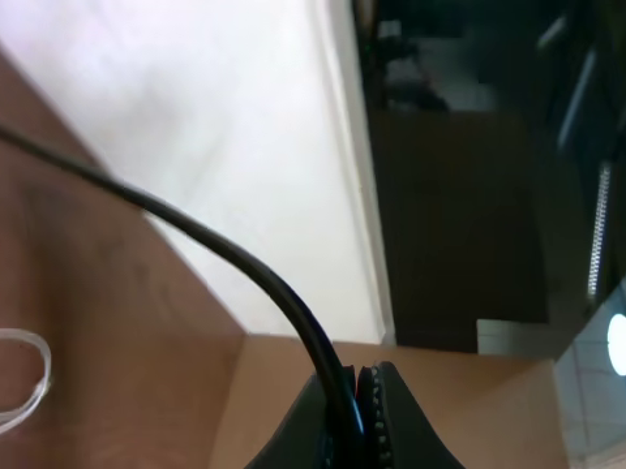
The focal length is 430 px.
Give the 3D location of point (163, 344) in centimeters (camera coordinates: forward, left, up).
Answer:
(79.7, 26.8, -20.0)

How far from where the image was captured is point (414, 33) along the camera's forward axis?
0.470 m

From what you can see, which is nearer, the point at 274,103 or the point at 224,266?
the point at 274,103

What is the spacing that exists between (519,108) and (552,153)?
0.335 ft

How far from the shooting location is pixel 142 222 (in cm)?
73.2

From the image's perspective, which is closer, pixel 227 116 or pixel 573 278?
pixel 227 116

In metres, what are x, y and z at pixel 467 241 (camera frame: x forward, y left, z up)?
(0.756, -0.285, -0.013)

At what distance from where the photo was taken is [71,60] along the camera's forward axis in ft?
1.616

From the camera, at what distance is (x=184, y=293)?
0.859m

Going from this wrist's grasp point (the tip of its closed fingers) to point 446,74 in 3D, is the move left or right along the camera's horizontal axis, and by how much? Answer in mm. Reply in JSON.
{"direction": "right", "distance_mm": 156}

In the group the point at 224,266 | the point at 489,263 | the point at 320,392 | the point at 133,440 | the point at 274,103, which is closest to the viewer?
the point at 320,392

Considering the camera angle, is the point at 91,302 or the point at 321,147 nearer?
the point at 321,147

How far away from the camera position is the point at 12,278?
0.518 metres

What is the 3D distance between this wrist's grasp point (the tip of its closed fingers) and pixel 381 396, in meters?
0.022

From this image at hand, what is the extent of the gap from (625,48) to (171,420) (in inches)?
36.45

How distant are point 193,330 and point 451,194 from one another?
1.909ft

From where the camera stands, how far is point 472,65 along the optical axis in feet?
1.619

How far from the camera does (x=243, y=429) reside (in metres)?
1.012

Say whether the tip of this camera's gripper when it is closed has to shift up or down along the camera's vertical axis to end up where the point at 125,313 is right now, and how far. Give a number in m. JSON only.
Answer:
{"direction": "down", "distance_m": 0.091}

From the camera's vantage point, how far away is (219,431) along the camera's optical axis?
1.019 meters

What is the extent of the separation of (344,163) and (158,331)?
0.472 m

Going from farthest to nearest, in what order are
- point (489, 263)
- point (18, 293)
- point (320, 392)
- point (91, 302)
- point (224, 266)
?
1. point (224, 266)
2. point (489, 263)
3. point (91, 302)
4. point (18, 293)
5. point (320, 392)

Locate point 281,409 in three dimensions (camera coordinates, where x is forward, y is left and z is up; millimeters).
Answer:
(1023, 74, -420)

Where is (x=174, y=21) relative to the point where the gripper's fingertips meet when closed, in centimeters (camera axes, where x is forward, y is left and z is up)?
(33.4, 14.4, 24.3)

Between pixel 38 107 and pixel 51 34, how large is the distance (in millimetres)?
107

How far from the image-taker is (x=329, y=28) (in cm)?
40.6

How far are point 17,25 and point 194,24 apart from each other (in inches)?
7.64
